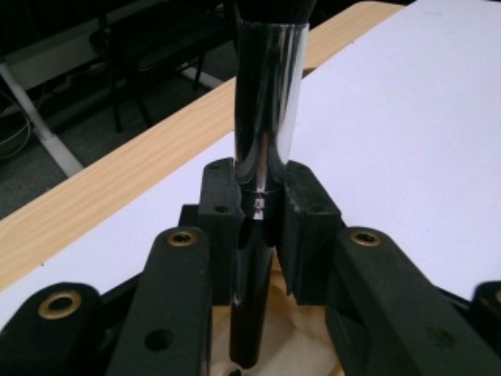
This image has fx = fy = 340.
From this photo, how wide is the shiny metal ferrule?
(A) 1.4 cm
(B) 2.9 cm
(A)
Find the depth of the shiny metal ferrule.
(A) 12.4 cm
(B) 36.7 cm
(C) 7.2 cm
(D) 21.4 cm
(C)
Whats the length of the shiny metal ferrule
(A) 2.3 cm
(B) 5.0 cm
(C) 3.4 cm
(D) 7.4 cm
(B)
